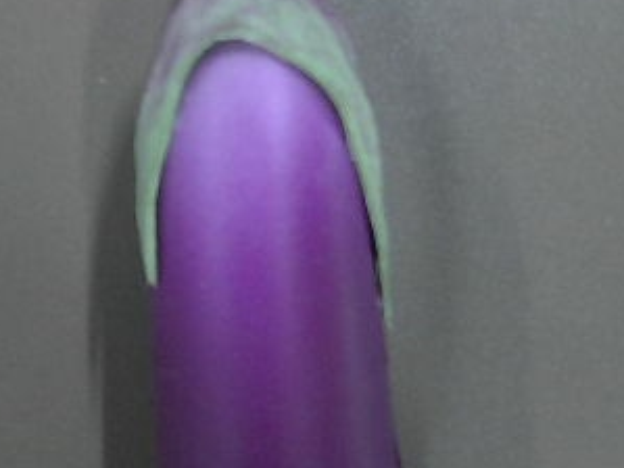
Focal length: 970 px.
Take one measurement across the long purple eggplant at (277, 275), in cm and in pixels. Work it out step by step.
Actual size ≈ 3.6 cm
Edges: (151, 280), (387, 272)
Size in the image = √((387 − 151)² + (280 − 272)²) = 236 px
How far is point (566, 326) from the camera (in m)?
0.173
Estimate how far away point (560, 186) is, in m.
0.176
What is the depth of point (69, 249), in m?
0.172
